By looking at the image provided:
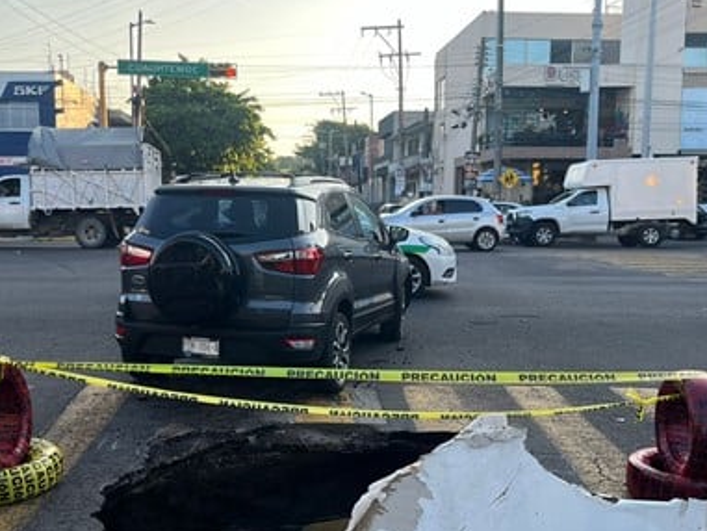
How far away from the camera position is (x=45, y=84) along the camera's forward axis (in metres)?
45.5

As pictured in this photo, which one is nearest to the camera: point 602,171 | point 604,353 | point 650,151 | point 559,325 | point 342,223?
point 342,223

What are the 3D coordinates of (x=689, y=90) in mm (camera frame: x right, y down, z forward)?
(16331, -8502, 47671)

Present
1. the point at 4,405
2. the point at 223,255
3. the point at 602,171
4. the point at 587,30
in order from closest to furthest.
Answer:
the point at 4,405 → the point at 223,255 → the point at 602,171 → the point at 587,30

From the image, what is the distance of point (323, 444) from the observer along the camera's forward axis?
637 centimetres

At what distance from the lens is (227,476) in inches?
231

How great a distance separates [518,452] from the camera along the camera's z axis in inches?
124

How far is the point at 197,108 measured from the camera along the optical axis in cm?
5786

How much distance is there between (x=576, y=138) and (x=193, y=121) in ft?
73.2

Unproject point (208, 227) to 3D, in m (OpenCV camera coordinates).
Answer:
(-1.11, -0.29, 7.38)

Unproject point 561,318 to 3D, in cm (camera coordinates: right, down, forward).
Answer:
(273, 70, 1268)

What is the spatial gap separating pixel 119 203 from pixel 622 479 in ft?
75.1

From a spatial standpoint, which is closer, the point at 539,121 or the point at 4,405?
the point at 4,405

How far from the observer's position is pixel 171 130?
58223 mm

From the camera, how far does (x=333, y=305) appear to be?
760 cm

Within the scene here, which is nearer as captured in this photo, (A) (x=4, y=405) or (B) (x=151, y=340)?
(A) (x=4, y=405)

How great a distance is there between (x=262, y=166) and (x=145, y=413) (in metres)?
61.4

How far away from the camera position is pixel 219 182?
772 cm

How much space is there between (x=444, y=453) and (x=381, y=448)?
3.42 metres

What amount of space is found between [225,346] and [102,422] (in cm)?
106

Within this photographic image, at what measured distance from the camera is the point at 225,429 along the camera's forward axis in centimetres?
660

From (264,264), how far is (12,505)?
2.76 meters
